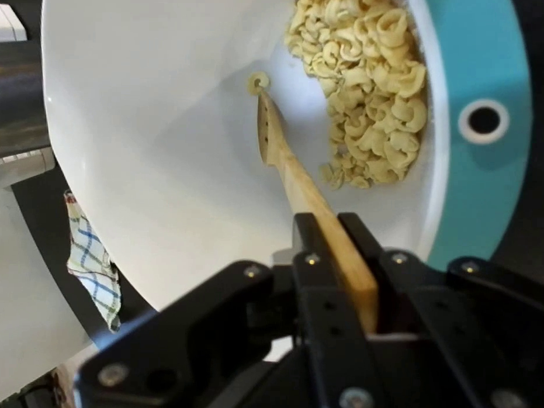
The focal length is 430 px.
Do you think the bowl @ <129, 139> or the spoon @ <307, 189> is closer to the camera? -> The spoon.
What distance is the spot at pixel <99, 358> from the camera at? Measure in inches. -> About 3.4 inches.
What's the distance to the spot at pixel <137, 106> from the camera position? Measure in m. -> 0.355 meters from the camera.
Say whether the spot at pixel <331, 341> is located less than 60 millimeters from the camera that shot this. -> No.
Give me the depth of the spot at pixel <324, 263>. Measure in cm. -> Roughly 12.8 centimeters.
